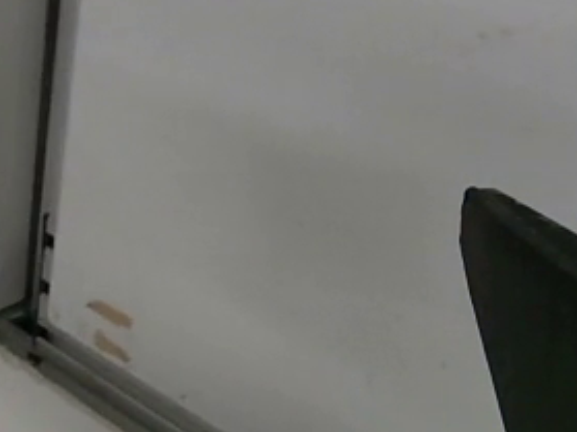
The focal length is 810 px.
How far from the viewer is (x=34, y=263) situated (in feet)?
1.692

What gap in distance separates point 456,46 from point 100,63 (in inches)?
7.13

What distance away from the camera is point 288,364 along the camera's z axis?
0.362 meters

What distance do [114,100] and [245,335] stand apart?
5.00 inches

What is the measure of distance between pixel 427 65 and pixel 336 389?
0.143m

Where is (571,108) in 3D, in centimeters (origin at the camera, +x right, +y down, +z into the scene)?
(9.3, -3.6, 26.9)

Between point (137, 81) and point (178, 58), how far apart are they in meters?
0.029

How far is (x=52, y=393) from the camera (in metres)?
0.453

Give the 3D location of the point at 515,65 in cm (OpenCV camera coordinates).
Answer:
(7.7, -5.2, 27.5)

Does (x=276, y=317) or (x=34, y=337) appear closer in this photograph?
(x=276, y=317)

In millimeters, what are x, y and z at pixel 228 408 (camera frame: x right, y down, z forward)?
(-28, 88, 387)

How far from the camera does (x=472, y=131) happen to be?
11.40 inches

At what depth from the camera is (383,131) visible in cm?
30.9

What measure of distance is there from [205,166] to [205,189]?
0.010m

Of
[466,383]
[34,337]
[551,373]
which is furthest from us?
[34,337]

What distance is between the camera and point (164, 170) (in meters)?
0.376

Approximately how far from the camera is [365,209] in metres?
0.322

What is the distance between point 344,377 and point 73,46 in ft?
0.679

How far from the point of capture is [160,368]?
407 millimetres

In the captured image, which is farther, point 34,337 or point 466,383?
point 34,337

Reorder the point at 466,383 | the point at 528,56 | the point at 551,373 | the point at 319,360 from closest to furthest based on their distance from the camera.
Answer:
the point at 551,373 < the point at 528,56 < the point at 466,383 < the point at 319,360

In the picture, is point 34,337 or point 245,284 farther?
point 34,337

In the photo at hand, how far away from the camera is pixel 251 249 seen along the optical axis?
0.358 meters
